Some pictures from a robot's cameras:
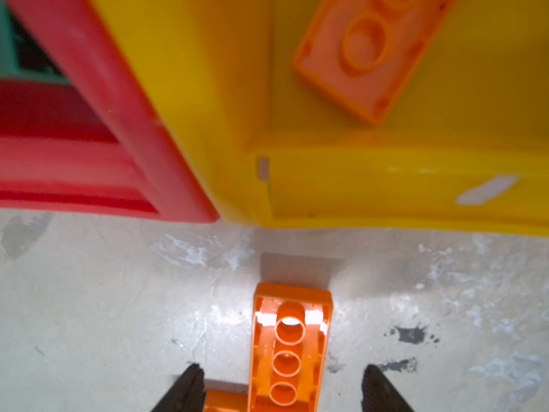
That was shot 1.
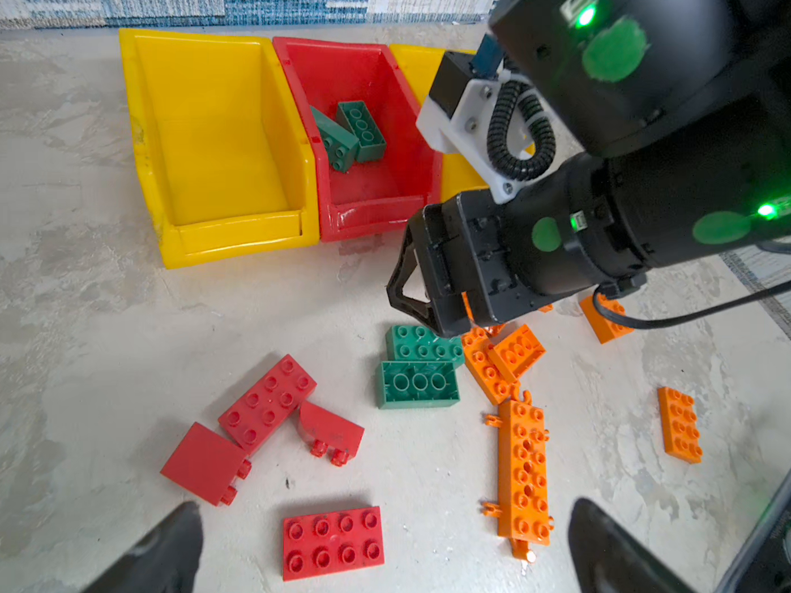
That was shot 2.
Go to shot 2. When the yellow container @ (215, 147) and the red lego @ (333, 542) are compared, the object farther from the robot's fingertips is the yellow container.
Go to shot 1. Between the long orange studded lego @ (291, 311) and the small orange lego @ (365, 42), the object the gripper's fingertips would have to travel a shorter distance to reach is the long orange studded lego.
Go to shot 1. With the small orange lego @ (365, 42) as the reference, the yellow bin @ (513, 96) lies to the right in the picture.
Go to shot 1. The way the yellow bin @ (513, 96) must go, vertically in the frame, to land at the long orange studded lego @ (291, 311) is down.
